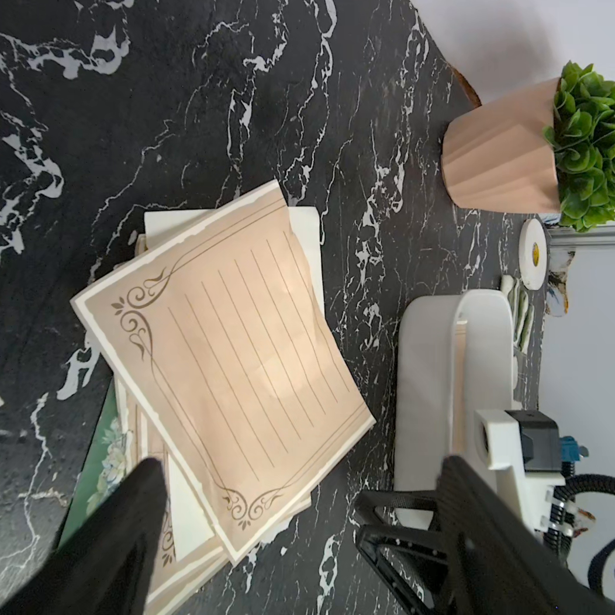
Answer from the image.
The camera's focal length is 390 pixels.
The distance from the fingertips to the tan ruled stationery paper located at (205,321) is 0.137 metres.
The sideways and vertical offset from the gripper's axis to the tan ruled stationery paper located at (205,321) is 0.055 metres left and 0.041 metres down.
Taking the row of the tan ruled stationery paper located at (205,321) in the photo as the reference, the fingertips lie below it.
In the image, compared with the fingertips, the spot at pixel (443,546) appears lower.
